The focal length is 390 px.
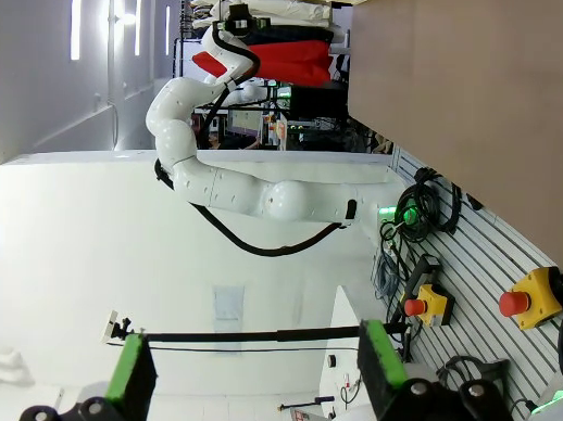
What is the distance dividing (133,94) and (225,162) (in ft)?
10.40

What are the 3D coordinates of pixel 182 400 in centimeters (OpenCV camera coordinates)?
(-67.1, 130.6, 239.5)

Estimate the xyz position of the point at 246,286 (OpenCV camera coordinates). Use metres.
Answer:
(-0.191, 0.416, 2.090)

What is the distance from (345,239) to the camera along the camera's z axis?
6.726 feet

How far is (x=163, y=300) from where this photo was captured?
6.806 ft

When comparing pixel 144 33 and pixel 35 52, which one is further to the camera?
pixel 144 33

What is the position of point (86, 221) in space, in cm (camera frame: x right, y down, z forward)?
(-101.4, 5.7, 186.1)

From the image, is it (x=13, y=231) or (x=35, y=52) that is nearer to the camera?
(x=13, y=231)

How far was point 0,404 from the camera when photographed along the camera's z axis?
2066 mm

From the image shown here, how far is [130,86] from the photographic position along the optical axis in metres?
4.35

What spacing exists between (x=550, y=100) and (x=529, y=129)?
0.05m

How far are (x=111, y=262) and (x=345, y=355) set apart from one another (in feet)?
4.42

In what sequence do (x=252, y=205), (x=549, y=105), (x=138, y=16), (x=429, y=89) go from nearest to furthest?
(x=549, y=105) < (x=429, y=89) < (x=252, y=205) < (x=138, y=16)

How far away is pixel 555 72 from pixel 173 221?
1794 millimetres

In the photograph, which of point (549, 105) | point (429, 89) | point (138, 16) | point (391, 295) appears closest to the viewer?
point (549, 105)

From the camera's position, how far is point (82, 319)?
207.7cm

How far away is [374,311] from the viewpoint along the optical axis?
3.873 ft

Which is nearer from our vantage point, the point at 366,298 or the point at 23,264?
the point at 366,298

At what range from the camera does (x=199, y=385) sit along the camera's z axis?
239.6 centimetres

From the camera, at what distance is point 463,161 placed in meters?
0.57

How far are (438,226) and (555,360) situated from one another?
45.1cm

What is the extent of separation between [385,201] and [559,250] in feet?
2.29

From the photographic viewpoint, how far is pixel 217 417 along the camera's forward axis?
229.9 cm
